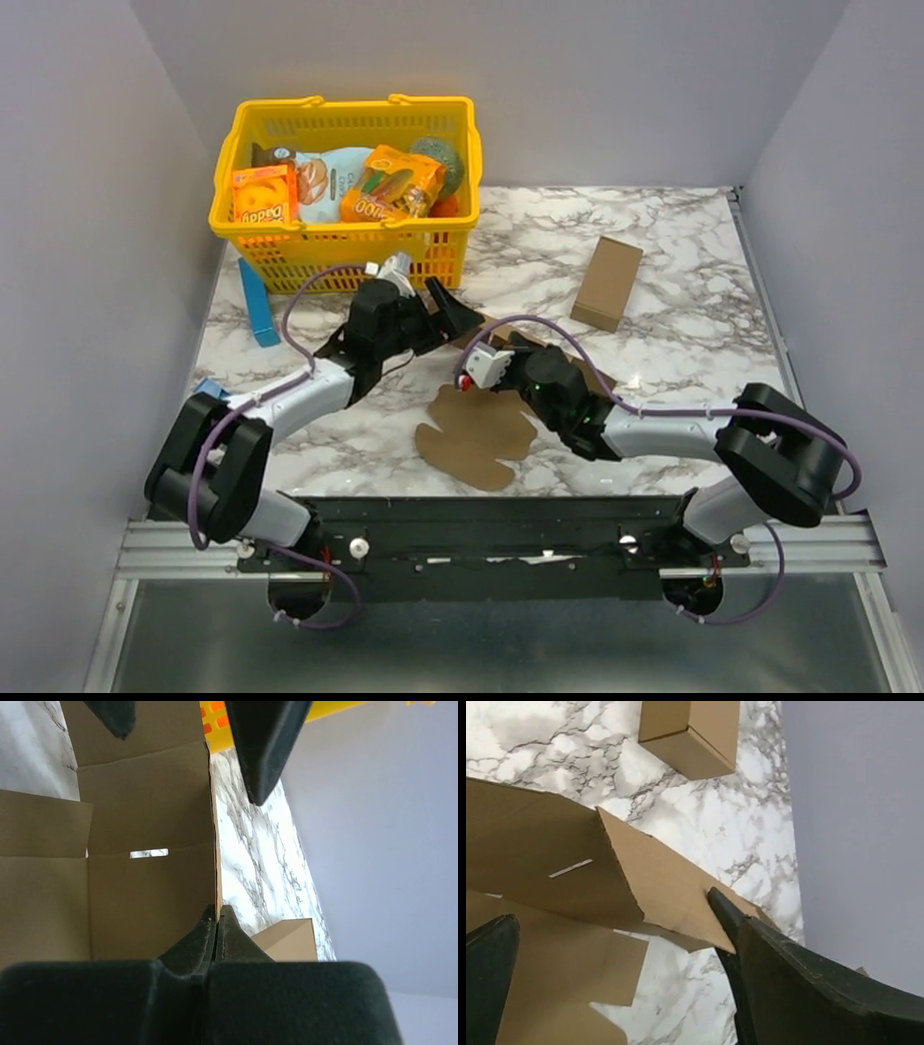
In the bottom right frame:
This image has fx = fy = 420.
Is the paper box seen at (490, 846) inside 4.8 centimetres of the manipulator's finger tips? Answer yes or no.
no

